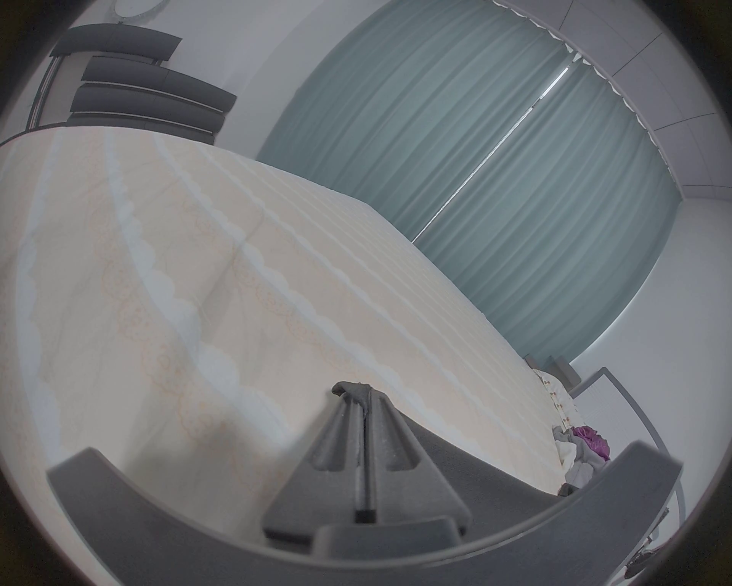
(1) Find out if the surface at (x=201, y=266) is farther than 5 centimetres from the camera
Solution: yes
